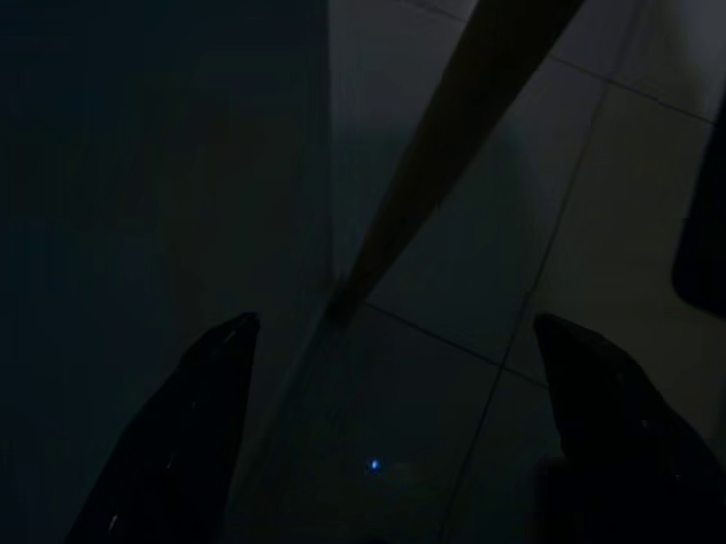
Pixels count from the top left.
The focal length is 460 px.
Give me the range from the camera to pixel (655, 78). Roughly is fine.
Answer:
87 centimetres
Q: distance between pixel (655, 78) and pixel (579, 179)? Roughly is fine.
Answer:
27 centimetres
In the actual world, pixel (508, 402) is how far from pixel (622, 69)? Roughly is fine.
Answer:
67 centimetres
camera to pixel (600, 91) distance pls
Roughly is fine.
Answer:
86 centimetres
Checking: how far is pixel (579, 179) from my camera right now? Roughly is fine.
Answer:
81 centimetres
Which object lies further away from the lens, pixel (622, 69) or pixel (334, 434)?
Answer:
Pixel (622, 69)
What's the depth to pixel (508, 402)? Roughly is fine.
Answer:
69 centimetres
